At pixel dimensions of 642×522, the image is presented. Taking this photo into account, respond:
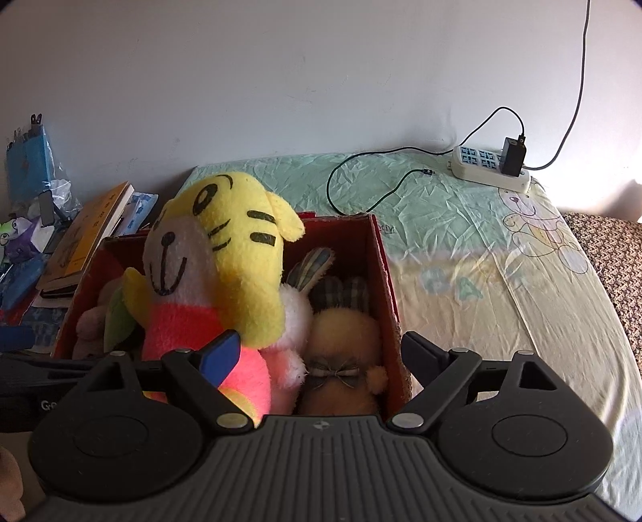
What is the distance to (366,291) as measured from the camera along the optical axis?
287mm

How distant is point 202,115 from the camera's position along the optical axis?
21.27 inches

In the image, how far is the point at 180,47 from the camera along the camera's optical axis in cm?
42.5

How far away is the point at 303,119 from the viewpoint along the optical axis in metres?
0.559

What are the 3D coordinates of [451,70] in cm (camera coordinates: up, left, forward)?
(37.7, -25.6, 46.7)

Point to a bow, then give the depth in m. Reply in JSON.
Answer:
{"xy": [336, 372], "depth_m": 0.221}

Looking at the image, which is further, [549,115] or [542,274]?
[549,115]

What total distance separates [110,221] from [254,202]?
47.9cm

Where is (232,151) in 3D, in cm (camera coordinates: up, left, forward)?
(23.9, 19.8, 60.8)

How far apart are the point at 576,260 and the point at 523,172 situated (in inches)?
8.26

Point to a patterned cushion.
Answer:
[610, 257]

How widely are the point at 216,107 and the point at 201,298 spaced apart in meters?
0.525

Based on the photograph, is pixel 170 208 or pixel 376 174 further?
pixel 376 174

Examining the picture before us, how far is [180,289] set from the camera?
0.511ft

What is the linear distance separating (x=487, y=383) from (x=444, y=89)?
602 millimetres

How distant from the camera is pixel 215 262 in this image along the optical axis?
0.150 metres

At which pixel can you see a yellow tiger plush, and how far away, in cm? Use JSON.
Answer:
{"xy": [225, 265], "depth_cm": 14.9}

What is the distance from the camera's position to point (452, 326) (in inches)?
12.72

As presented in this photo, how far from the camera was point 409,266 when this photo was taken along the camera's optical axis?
39.0 cm
